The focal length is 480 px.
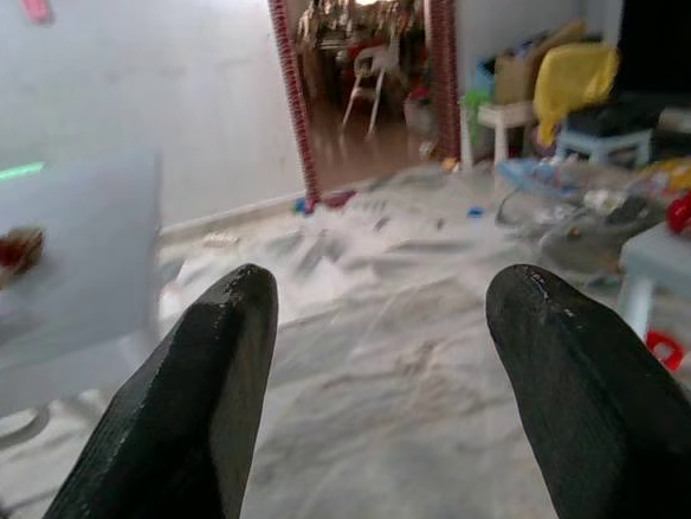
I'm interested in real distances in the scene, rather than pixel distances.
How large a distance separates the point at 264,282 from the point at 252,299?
0.037ft

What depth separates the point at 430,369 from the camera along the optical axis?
52.06 inches

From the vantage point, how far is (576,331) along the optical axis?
2.79 inches

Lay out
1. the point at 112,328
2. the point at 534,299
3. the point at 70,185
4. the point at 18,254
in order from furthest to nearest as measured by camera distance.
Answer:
1. the point at 70,185
2. the point at 18,254
3. the point at 112,328
4. the point at 534,299

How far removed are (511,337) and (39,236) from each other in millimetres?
612

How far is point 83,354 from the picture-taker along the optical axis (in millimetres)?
382

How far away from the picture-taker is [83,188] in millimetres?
860

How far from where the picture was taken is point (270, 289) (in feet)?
0.31

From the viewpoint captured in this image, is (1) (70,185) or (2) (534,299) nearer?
(2) (534,299)

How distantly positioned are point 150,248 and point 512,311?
0.53m

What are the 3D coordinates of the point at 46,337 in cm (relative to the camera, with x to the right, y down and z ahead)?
(-25.4, 6.6, 40.7)

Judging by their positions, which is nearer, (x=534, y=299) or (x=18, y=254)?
(x=534, y=299)

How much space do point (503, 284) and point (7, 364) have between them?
41.9cm

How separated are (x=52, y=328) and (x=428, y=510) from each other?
0.82 metres

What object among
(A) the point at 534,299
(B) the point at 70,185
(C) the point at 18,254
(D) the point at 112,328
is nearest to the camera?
(A) the point at 534,299

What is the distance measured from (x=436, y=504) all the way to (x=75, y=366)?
0.82 metres

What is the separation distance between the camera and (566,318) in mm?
74

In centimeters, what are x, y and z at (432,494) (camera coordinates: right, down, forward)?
(17.8, 48.3, 99.5)

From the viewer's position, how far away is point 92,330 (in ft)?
1.32

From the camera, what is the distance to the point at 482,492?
978 mm

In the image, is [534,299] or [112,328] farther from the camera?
[112,328]

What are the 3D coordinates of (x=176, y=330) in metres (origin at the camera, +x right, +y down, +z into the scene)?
(-0.025, 0.010, 0.071)

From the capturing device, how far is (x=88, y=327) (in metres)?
0.41
